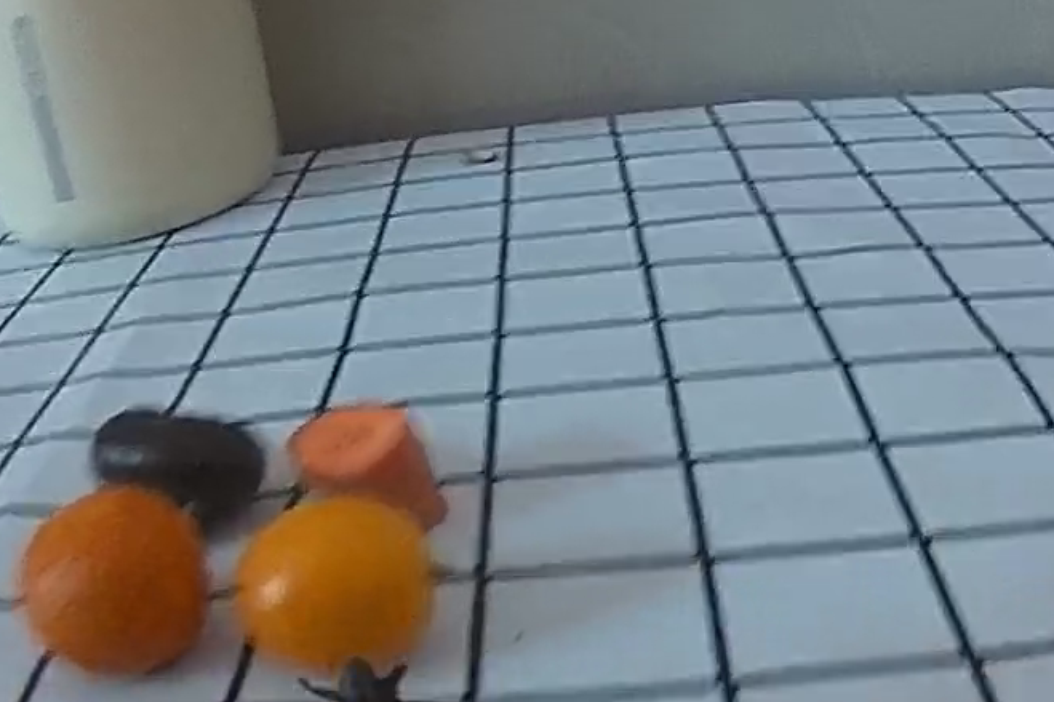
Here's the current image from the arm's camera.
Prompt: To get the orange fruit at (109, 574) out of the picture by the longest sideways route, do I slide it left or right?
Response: right

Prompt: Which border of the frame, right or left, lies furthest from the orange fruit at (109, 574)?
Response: right

